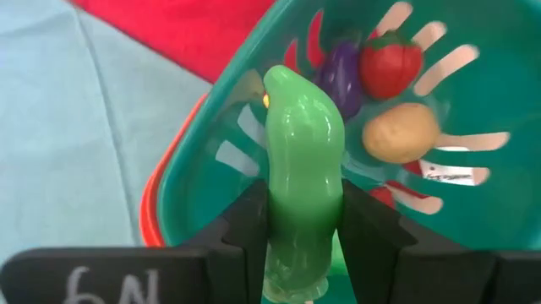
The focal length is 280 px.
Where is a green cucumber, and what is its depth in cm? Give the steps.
Position in the image: (302, 160)
Opposite edges: (268, 184), (342, 184)
Span in the image = 342 - 268 = 74 px
Real span ~ 2.4 cm
Depth = focal length * real span / span in the image = 280 * 2.4 / 74 = 9.1 cm
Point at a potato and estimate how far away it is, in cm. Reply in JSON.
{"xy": [400, 133], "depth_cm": 19.2}
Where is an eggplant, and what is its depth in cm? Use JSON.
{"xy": [340, 72], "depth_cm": 19.9}
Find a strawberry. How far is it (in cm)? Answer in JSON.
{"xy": [390, 62], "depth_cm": 18.8}
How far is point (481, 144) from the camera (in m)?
0.18
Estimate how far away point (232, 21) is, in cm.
23.1
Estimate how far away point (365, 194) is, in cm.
8.9
